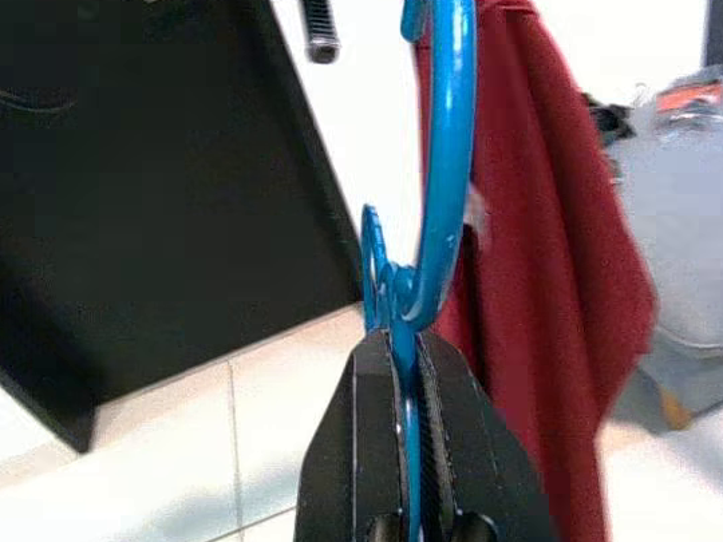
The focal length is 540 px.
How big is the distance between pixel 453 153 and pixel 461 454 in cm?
3.9

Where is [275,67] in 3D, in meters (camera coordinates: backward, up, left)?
(-0.965, 0.364, 0.153)

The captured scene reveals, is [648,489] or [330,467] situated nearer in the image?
[330,467]

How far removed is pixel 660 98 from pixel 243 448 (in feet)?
3.695

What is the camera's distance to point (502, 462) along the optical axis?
2.85 inches

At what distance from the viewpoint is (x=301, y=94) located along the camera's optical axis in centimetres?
97.7

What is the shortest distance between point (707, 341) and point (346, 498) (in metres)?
0.755

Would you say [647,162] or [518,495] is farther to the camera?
[647,162]

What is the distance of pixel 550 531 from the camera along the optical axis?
0.214 ft

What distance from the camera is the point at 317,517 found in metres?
0.065

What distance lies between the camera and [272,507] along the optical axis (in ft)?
3.477

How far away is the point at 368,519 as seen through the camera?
63mm

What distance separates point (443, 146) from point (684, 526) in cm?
99.2

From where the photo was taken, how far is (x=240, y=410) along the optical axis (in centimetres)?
128.5

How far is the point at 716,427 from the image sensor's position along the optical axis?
3.045ft

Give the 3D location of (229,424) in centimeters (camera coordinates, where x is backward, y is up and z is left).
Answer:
(-125.8, -35.9, 30.7)

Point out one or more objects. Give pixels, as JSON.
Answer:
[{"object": "hanger", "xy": [447, 159]}]
